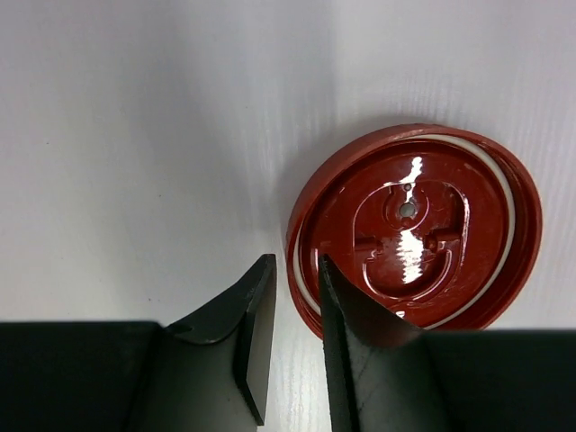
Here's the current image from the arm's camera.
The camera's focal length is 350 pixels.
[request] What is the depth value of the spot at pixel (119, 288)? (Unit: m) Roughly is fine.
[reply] The spot at pixel (119, 288) is at a depth of 0.17 metres.
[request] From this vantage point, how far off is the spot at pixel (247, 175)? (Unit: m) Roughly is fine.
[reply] Seen from the camera, the spot at pixel (247, 175) lies at a depth of 0.15 metres.
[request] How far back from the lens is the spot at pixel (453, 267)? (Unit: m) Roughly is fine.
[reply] Looking through the camera, the spot at pixel (453, 267) is about 0.17 metres away.
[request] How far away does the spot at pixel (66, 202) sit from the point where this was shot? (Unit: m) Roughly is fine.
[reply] The range from the camera to the spot at pixel (66, 202) is 0.15 metres.
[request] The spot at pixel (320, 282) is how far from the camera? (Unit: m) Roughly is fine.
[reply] The distance between the camera and the spot at pixel (320, 282) comes out to 0.12 metres.
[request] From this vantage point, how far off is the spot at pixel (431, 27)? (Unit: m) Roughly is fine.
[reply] The image puts the spot at pixel (431, 27) at a depth of 0.13 metres.
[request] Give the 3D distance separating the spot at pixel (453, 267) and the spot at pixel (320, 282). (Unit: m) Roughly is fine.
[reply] The real-world distance between the spot at pixel (453, 267) and the spot at pixel (320, 282) is approximately 0.08 metres.
